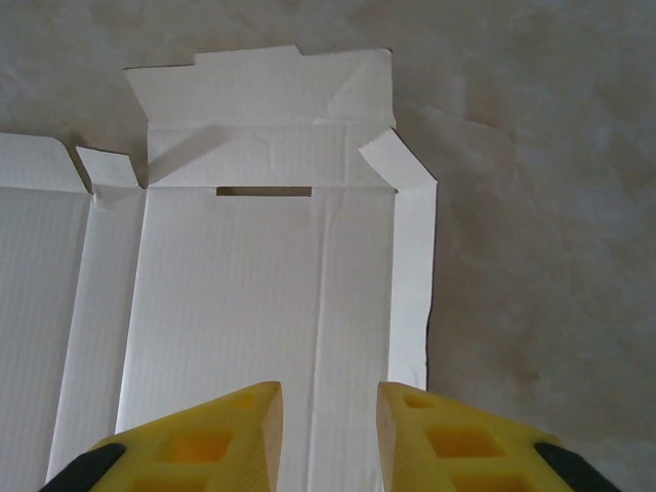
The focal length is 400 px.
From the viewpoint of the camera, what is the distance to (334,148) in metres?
0.22

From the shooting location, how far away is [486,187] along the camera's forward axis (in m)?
0.22

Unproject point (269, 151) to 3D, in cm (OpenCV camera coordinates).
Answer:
(-3.2, -5.3, 21.7)

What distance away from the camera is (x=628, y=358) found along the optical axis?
208 millimetres

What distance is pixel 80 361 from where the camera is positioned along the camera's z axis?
0.20 meters

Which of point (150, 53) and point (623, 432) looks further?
point (150, 53)

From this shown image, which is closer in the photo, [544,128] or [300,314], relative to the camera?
[300,314]

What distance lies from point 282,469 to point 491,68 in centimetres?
24.5

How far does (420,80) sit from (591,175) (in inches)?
4.32

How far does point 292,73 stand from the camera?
182 millimetres

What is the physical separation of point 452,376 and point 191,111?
193 mm

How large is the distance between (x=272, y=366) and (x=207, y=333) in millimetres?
37

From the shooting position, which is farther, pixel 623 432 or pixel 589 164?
pixel 589 164

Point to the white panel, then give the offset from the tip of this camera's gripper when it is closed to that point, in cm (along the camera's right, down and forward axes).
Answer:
(256, 298), offset (-3.7, -1.0, 11.4)

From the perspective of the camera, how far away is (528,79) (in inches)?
9.12

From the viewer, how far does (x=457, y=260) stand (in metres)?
0.21

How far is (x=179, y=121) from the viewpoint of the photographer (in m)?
0.22

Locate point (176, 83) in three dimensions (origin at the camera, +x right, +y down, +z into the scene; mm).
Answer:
(-74, -82, 196)
